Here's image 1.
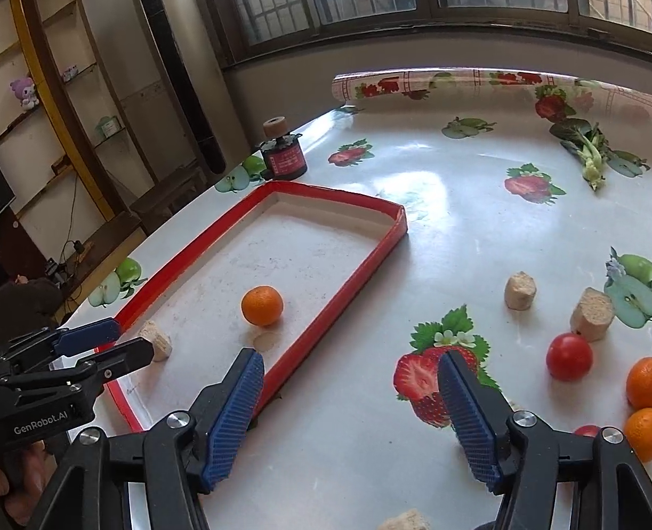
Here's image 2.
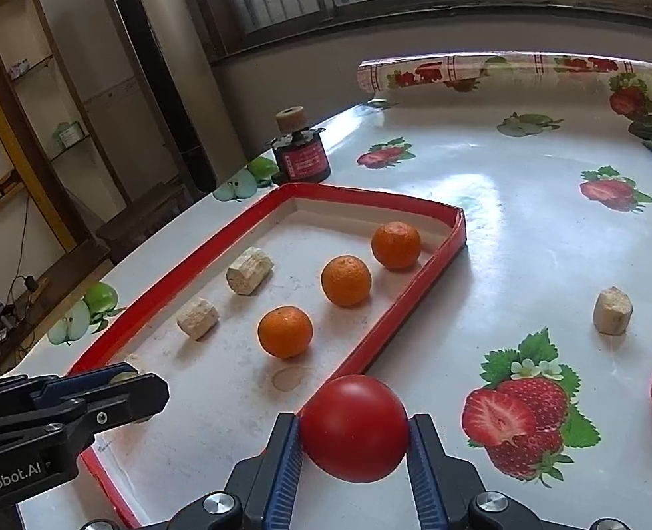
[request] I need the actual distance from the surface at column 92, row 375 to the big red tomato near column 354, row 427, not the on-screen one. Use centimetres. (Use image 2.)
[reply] Around 15 cm
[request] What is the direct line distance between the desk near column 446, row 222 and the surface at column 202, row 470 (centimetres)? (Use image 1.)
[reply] Around 30 cm
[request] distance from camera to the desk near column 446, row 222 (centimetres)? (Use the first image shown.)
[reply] Around 31 cm
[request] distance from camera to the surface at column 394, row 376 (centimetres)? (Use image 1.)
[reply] Around 21 cm
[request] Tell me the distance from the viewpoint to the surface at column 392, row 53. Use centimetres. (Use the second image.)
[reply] Around 142 cm
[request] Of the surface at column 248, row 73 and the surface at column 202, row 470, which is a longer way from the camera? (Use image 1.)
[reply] The surface at column 248, row 73
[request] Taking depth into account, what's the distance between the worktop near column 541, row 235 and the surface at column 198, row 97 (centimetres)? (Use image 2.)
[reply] Around 193 cm
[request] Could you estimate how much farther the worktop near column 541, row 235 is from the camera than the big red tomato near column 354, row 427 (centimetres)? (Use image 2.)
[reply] Around 19 cm
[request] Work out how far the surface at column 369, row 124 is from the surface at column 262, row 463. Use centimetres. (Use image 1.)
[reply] Around 55 cm
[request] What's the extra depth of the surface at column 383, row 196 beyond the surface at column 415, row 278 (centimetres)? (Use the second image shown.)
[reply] Around 10 cm
